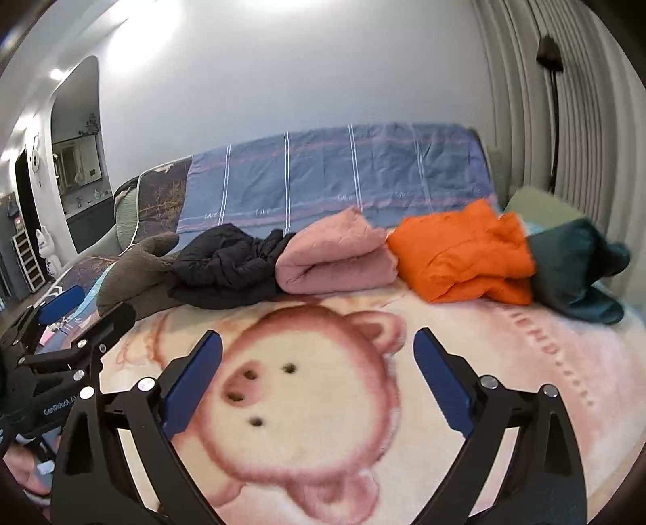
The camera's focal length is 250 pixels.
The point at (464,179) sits 96.4 cm from the camera.
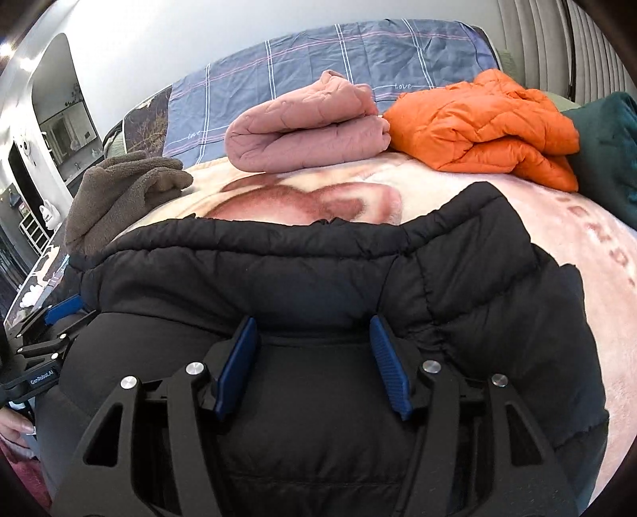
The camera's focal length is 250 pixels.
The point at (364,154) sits 28.1 cm from the camera.
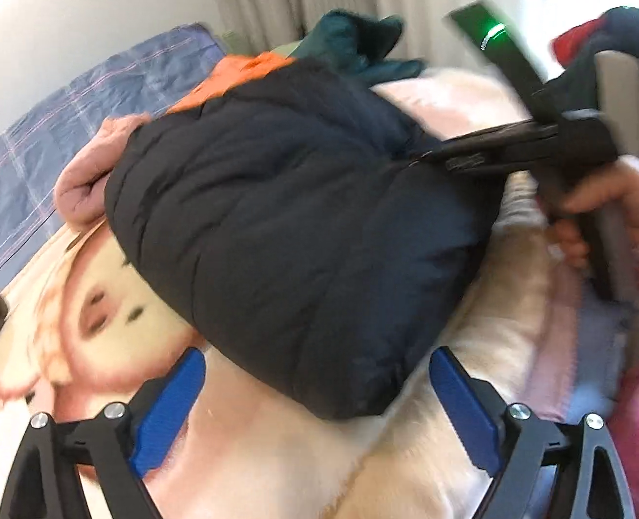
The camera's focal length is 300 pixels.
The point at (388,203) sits 14.1 cm from the camera.
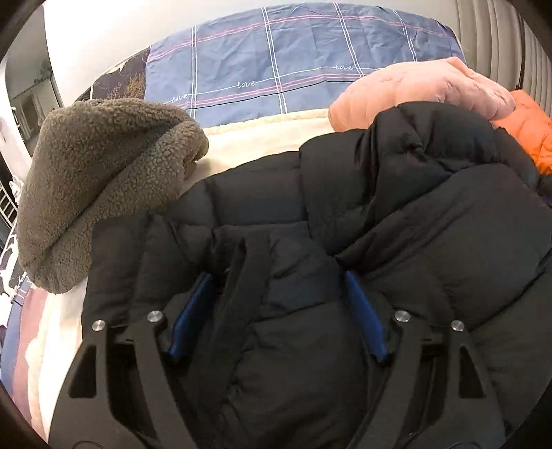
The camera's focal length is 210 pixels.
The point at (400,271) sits 8.9 cm from the camera.
